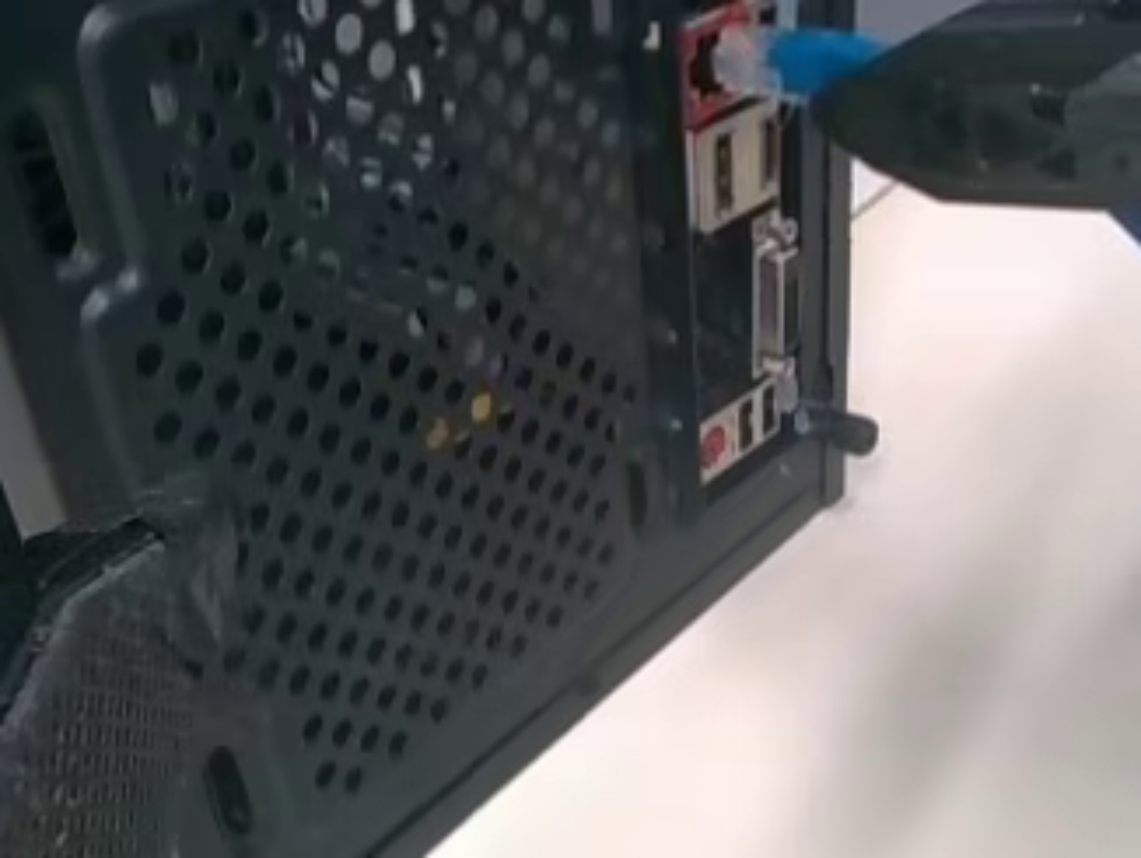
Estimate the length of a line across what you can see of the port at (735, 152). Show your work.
Actual size ≈ 2.0 cm
Edges: (735, 117), (735, 218)
Apparent size = 218 - 117 = 101 px
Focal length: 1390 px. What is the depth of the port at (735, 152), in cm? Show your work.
Distance from the camera = focal length · actual size / apparent size = 1390 · 2.0 / 101 = 27.5 cm
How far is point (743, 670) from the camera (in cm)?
30.7
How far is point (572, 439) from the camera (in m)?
0.256
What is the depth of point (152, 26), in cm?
17.1
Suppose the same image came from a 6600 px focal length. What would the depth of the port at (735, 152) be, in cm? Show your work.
Distance from the camera = focal length · actual size / apparent size = 6600 · 2.0 / 101 = 130.7 cm
